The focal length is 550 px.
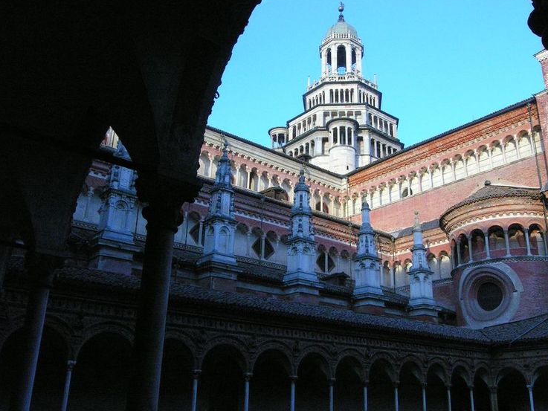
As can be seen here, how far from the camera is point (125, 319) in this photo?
16957 millimetres

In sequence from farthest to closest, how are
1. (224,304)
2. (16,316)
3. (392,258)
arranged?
(392,258)
(224,304)
(16,316)

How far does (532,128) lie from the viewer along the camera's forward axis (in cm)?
3700

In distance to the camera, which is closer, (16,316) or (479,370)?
(16,316)

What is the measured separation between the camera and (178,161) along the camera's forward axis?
20.4 ft

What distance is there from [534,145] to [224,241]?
23.9 m

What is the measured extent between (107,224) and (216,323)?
6698 mm

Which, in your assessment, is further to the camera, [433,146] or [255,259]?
[433,146]

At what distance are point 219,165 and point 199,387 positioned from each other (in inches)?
438

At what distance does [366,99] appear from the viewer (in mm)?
65938

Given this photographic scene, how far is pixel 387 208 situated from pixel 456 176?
6.67 m

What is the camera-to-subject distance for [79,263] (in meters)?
23.9

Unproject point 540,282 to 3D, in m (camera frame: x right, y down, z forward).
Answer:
(16.00, 4.64, 31.80)

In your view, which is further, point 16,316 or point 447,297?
point 447,297

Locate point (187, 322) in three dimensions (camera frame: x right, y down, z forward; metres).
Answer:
(-2.81, 3.85, 18.07)

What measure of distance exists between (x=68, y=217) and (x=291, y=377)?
1295 centimetres

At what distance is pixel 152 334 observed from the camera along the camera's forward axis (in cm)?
556

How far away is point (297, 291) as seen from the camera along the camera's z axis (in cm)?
2660

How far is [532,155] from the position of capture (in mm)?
36744

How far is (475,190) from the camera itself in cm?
3924

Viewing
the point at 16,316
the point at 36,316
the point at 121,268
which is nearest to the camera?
the point at 36,316

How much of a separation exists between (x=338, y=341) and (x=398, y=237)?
2176 centimetres

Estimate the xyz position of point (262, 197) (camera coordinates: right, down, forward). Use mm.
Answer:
(-767, -536, 36095)
